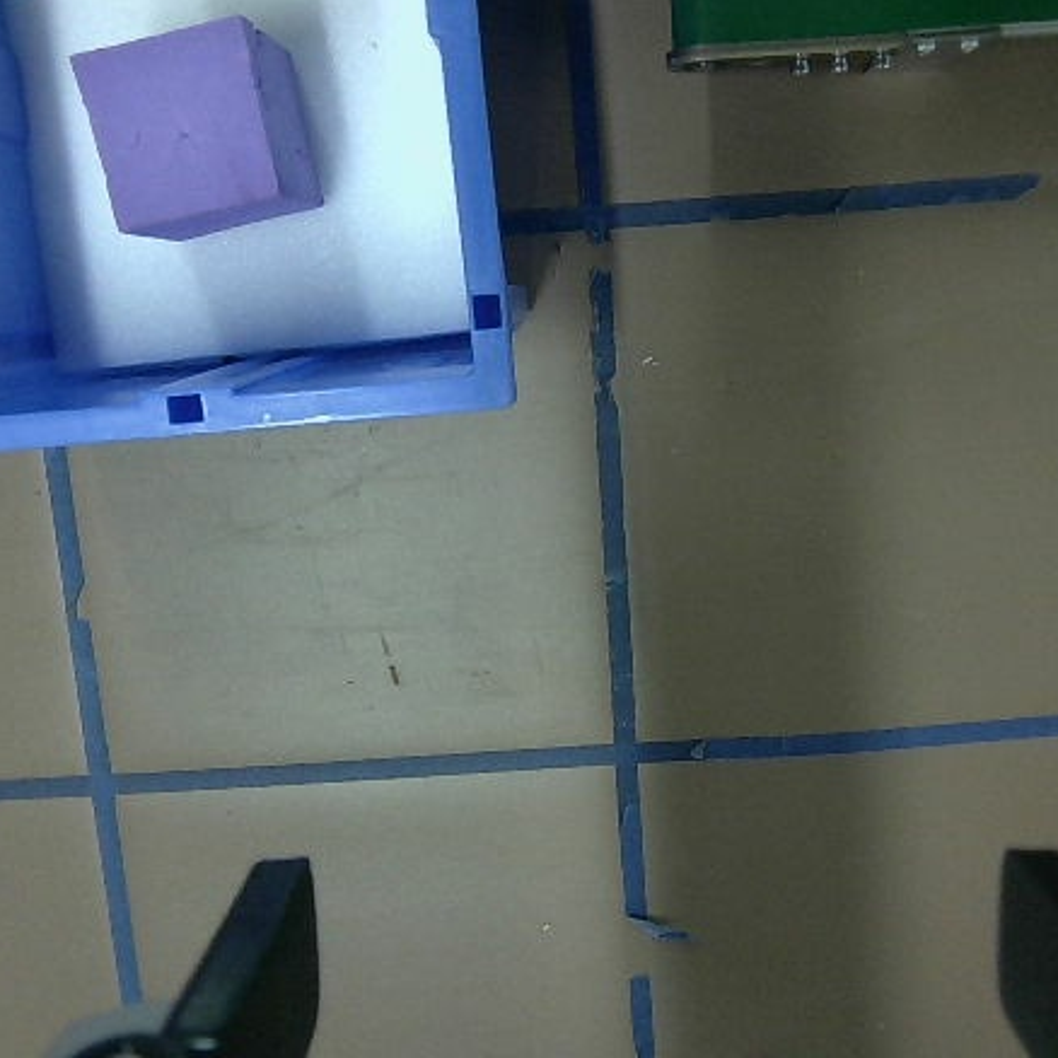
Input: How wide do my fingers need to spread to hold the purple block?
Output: 7.2 cm
